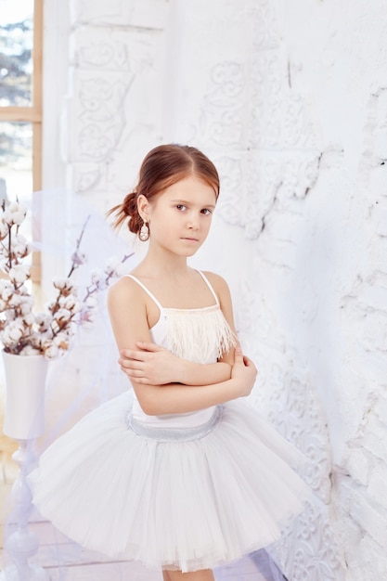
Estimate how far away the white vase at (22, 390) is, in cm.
188.1
